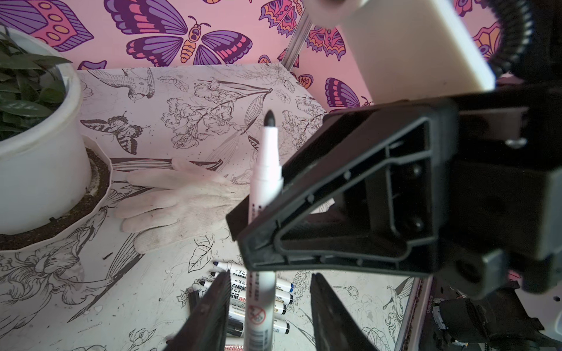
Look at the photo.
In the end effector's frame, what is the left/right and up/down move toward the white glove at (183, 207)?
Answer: 13.7 centimetres left; 9.5 centimetres down.
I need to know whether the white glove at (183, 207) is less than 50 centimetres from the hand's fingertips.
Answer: Yes.
